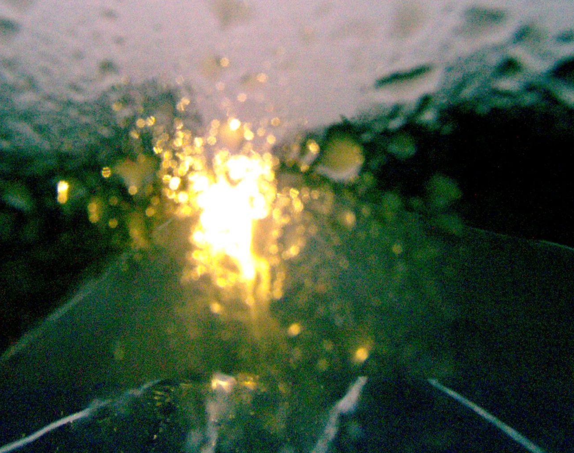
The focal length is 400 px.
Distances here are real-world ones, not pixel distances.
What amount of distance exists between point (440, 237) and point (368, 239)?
65.0 inches

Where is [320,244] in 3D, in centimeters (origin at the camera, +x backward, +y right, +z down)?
(-916, 65, 37)

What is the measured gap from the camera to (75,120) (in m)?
51.3

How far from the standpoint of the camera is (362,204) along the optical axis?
1811 centimetres

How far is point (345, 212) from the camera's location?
15.2 m

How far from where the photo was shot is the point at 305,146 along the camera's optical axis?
188 feet

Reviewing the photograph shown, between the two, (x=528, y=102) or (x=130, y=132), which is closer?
(x=528, y=102)

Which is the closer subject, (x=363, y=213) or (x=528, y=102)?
(x=363, y=213)

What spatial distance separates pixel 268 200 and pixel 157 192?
50.2ft

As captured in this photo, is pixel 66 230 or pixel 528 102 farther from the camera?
pixel 528 102

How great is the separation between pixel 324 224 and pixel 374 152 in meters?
22.5

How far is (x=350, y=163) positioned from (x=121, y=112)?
34.6 metres

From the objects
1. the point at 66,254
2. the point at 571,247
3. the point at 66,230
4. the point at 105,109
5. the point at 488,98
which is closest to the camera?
the point at 66,254

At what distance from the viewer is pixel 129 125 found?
62.0 metres

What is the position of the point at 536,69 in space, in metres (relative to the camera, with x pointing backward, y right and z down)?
(-16.07, 9.16, -5.92)

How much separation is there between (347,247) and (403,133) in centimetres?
2037

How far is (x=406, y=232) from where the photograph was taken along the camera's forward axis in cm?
1083

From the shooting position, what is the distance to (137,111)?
57103 mm

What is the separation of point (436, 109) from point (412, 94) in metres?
2.71

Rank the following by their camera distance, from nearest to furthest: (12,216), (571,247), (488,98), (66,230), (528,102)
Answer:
(571,247)
(12,216)
(66,230)
(528,102)
(488,98)

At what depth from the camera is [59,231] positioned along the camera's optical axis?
42.2 feet

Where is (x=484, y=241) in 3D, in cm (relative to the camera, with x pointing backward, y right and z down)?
(-977, 424, 27)

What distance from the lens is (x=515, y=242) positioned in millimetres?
9439
